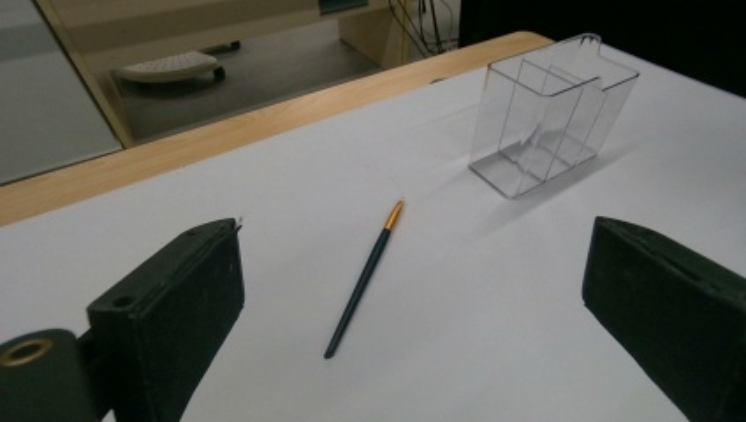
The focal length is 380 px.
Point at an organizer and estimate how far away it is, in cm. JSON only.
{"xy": [558, 129], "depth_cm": 30.0}
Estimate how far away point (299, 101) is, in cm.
49.7
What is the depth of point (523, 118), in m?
0.290
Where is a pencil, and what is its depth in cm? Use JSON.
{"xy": [377, 252], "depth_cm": 29.2}
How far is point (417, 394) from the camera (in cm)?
22.3
